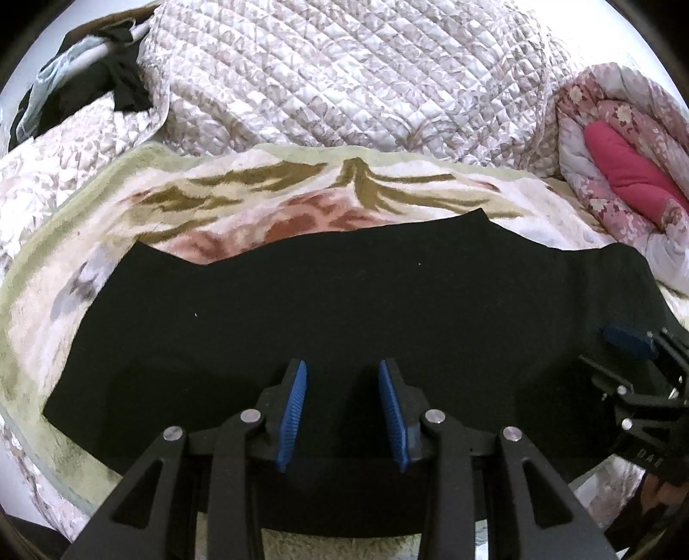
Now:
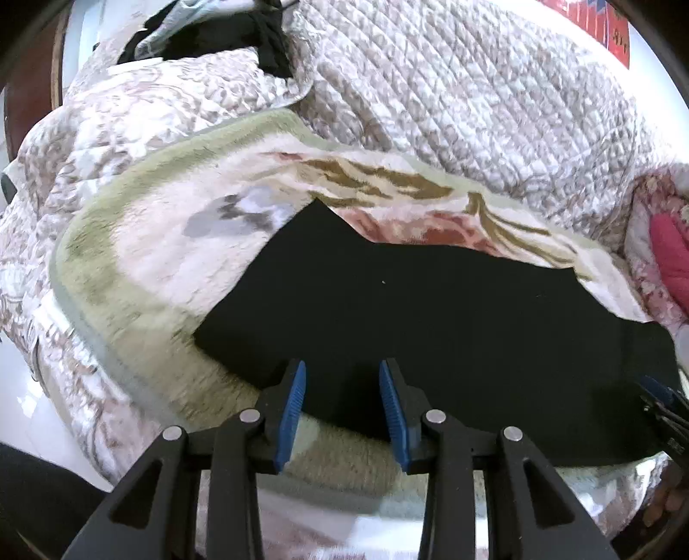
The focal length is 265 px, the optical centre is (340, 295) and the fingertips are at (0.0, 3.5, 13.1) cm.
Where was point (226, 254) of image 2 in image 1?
[61, 335]
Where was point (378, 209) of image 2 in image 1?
[222, 221]
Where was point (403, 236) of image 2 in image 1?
[244, 242]
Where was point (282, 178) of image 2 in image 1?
[116, 230]
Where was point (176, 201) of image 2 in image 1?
[48, 285]
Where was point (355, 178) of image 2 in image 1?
[197, 196]
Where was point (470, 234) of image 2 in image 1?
[326, 212]
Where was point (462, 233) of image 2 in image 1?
[313, 215]
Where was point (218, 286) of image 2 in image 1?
[58, 366]
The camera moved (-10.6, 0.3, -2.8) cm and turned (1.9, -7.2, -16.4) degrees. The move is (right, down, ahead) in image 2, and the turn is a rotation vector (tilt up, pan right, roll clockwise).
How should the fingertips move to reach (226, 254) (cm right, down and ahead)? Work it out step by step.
Same point in image 1: (61, 335)
Lens distortion: too large to triangulate
Depth by eye: about 15.6 cm
Right of the camera: about -7.2 cm
Down from the camera: about -2.6 cm
From the fingertips = (right, down, depth) - fingertips = (-7.2, -2.6, 15.6) - (0.0, 3.5, 13.1) = (-7.2, -6.1, 2.5) cm
Between the fingers? no
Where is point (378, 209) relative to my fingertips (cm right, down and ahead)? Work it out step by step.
Same point in image 1: (222, 221)
Lens distortion: too large to triangulate
Depth by eye: about 28.3 cm
Right of the camera: about 4.3 cm
Down from the camera: about -9.6 cm
From the fingertips = (right, down, depth) - fingertips = (4.3, -9.6, 28.3) - (0.0, 3.5, 13.1) = (4.3, -13.1, 15.2) cm
Between the fingers? no
